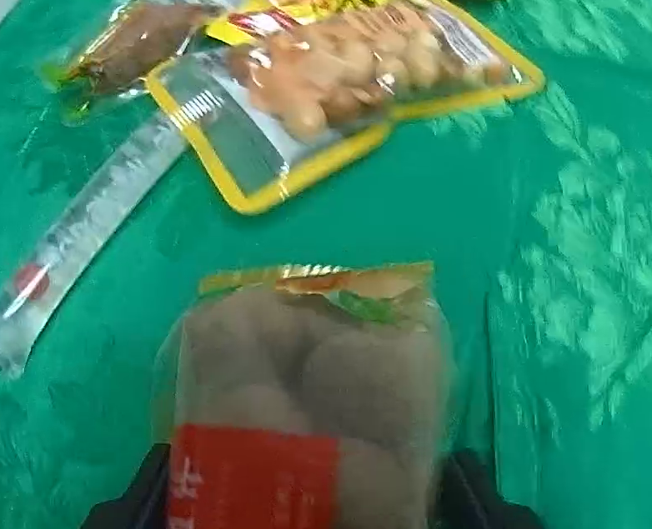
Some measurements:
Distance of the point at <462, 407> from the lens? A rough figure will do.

Around 14 cm

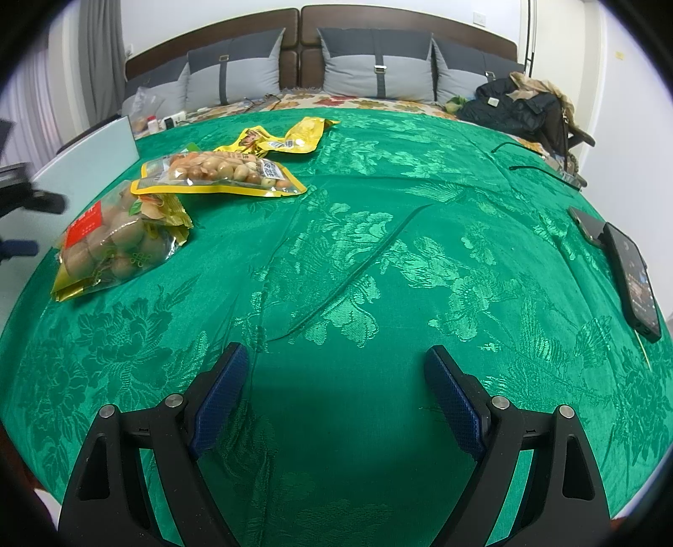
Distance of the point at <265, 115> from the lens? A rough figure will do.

Around 47 cm

